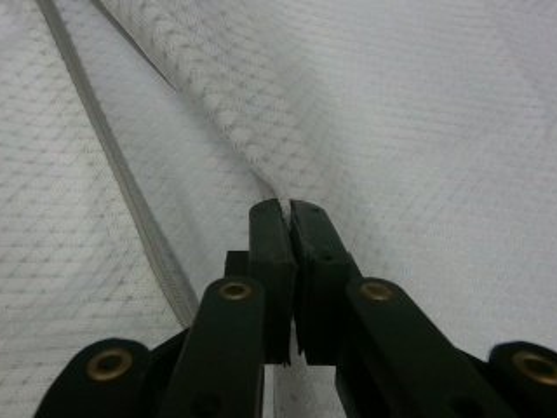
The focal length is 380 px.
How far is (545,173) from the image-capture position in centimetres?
19.9

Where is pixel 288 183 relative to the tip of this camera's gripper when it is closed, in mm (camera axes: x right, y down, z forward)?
(3, -16, 37)

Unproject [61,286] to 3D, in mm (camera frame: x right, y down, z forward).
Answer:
(-81, 29, 136)

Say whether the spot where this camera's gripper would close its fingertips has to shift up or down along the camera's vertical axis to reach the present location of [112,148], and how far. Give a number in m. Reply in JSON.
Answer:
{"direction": "up", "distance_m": 0.032}

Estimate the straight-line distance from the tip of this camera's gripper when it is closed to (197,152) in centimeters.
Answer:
6.7

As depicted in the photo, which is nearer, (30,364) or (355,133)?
(30,364)

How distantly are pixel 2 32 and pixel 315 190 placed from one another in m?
0.157

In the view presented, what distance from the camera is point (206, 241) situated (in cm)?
14.6

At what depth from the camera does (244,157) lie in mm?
149

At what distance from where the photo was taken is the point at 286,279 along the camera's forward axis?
0.080 m

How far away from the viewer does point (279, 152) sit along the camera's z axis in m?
0.158

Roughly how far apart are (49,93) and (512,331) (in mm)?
226

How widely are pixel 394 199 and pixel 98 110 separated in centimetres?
13.8

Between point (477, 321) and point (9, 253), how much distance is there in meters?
0.193

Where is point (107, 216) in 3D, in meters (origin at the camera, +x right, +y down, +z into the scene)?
(-0.068, 0.003, 0.146)

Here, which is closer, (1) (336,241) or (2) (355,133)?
(1) (336,241)

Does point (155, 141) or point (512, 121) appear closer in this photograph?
point (155, 141)

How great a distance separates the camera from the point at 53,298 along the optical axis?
134mm

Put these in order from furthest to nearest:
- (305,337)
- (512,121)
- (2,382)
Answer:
(512,121) → (2,382) → (305,337)

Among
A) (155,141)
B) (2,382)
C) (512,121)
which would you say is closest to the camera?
(2,382)

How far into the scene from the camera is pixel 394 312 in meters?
0.067

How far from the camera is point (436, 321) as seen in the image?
167 millimetres

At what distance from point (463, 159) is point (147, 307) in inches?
6.39

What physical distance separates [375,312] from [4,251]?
137 millimetres

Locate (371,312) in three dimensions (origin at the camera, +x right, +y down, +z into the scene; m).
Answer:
(0.016, 0.018, 0.067)

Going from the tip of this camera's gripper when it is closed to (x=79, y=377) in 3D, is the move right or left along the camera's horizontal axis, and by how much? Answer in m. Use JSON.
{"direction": "left", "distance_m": 0.030}

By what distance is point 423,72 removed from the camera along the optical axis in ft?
0.668
